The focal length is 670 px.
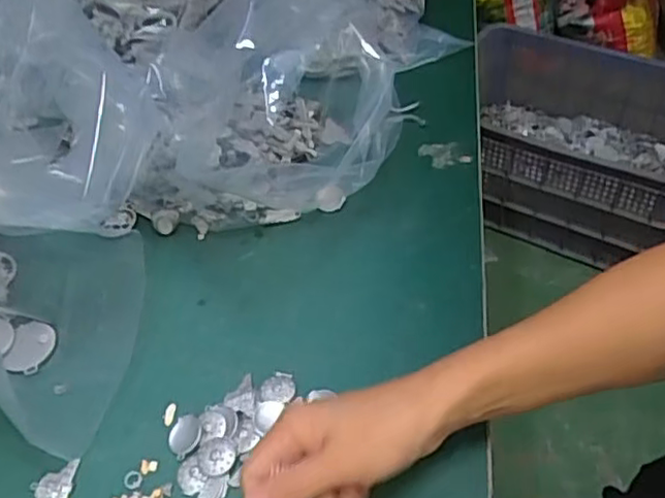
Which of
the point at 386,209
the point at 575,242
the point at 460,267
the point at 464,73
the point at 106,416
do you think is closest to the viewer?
the point at 106,416

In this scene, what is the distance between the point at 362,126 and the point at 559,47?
1.133 meters

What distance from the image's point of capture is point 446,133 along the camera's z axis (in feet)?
2.604

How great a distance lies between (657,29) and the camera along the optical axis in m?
1.767

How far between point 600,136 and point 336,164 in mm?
1084

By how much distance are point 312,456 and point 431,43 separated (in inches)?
18.90

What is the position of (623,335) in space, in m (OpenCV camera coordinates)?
(0.166, 0.049, 0.380)

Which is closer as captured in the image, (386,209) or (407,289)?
(407,289)

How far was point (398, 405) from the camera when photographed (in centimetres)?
35.4

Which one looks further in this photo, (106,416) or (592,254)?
(592,254)

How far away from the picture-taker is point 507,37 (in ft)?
5.002

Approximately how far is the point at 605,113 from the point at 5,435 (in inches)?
54.46

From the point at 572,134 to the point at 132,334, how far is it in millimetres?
1253

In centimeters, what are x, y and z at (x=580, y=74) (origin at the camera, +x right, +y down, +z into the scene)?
(55.7, -39.1, 147.5)

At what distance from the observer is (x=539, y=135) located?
1.520 meters

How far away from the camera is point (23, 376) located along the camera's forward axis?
48.7 centimetres

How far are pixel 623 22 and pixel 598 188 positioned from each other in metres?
0.778

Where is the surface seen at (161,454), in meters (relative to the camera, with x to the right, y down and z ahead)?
(-0.110, 0.132, 0.439)

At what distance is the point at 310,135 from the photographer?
0.585 m

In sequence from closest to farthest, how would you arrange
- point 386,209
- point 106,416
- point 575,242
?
point 106,416 → point 386,209 → point 575,242

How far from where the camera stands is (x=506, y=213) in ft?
4.649

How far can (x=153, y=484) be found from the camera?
42.7 centimetres

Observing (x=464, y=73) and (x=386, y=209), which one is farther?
(x=464, y=73)
